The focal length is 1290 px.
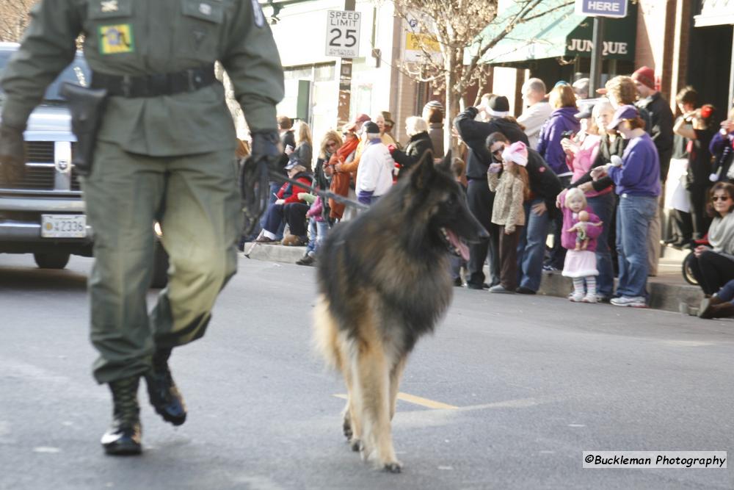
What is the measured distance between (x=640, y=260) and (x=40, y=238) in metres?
5.68

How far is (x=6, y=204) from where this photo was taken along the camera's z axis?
10.4 metres

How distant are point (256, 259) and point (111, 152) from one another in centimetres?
1298

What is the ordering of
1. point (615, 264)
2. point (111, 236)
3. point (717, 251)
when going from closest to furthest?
point (111, 236) < point (717, 251) < point (615, 264)

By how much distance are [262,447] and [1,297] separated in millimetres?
5677

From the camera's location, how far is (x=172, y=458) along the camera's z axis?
16.3 ft

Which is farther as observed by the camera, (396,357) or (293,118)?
(293,118)

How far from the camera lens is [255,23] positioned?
16.8ft

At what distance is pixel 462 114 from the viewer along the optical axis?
45.5ft

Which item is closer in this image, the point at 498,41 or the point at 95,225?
the point at 95,225

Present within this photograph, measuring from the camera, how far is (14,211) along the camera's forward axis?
10461mm

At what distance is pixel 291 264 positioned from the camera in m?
17.0

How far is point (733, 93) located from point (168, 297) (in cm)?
1406

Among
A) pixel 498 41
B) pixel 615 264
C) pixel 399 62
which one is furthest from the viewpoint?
pixel 399 62

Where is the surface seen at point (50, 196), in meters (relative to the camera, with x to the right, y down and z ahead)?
(-2.59, -0.40, 10.55)

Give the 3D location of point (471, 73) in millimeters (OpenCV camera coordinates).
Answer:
(1769, -2892, 21797)

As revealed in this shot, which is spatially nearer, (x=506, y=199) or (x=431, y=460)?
(x=431, y=460)

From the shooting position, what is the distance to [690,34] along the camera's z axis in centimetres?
1905

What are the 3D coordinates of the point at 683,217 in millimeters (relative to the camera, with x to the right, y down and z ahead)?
(3805, -326, 15484)

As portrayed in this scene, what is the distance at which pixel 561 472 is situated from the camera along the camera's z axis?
5.12 metres

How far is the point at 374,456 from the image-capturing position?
5008 millimetres

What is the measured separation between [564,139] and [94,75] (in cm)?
922

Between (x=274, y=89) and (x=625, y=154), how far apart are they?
7976mm
